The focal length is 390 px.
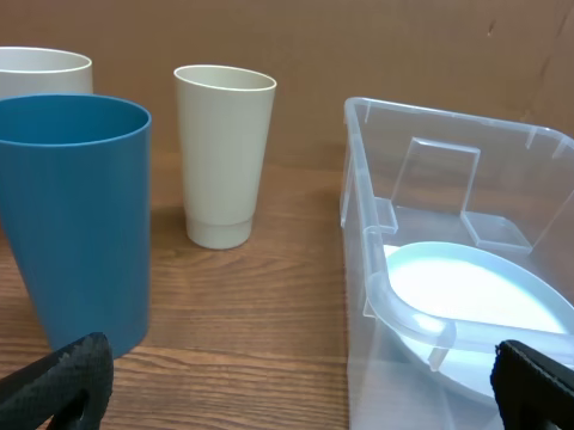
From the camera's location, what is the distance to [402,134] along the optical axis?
18.65 inches

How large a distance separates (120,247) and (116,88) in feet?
1.348

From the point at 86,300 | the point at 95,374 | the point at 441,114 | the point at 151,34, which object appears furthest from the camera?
the point at 151,34

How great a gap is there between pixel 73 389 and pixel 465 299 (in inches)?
13.04

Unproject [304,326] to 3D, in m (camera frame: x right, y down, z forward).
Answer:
(0.015, 0.093, 0.324)

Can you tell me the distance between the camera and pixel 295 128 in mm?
589

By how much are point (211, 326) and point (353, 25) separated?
1.384 feet

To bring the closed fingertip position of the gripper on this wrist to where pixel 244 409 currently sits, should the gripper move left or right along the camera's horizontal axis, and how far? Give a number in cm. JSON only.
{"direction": "left", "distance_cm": 3.2}

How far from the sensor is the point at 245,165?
0.356 meters

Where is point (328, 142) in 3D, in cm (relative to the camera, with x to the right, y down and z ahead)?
(6.4, -11.2, 60.0)

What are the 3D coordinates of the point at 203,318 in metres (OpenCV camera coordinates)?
(-0.068, 0.085, 0.321)

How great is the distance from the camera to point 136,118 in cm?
24.0

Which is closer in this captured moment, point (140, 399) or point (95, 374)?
point (95, 374)

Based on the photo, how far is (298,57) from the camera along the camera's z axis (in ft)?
1.755

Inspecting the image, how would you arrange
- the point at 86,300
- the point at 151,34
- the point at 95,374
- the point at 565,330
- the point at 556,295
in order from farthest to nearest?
the point at 151,34 → the point at 556,295 → the point at 565,330 → the point at 86,300 → the point at 95,374

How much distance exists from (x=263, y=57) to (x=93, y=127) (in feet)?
1.098

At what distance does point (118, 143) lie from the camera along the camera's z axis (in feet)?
0.655

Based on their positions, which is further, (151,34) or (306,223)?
(151,34)

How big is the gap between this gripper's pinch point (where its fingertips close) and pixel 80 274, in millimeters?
180

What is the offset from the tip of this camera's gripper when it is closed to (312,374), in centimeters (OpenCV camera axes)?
(1.5, 8.3, 18.9)

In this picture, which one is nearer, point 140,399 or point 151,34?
point 140,399

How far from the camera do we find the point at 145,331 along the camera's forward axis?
0.978 feet

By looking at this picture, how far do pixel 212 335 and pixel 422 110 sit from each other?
1.147 feet

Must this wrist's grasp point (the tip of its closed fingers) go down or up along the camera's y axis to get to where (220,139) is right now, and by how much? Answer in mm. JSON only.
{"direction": "up", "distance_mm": 98}

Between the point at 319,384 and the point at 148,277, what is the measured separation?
0.471 feet

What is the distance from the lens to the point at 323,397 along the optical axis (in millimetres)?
268

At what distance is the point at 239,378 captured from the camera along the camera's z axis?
275 millimetres
